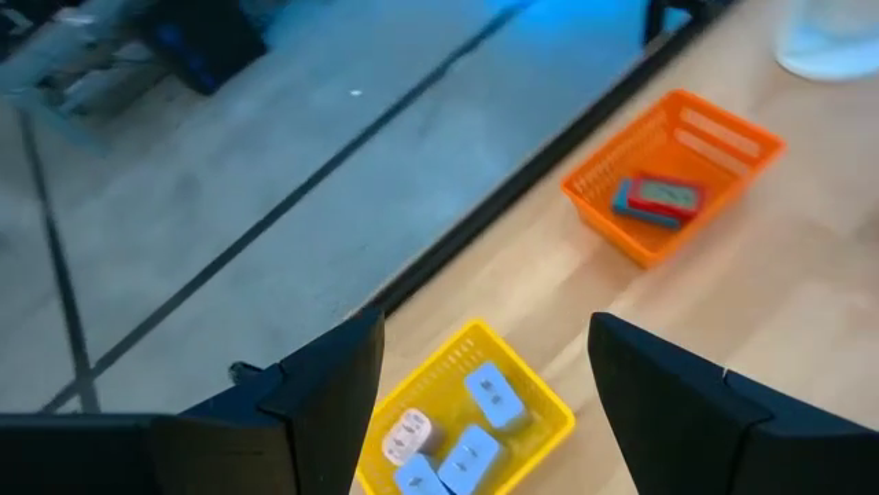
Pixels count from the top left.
**Which way, right or left, should you tell someone standing in front of the camera and facing it to turn so the red-framed digital clock is straight ahead?**
Left

**Would turning the camera to the right make the red-framed digital clock drift toward the edge of the frame?**
No

**Of two statements, 'the orange tray located at column 688, row 142 is left of the centre' and 'the orange tray located at column 688, row 142 is right of the centre', which is false, the second or the first?**
The first

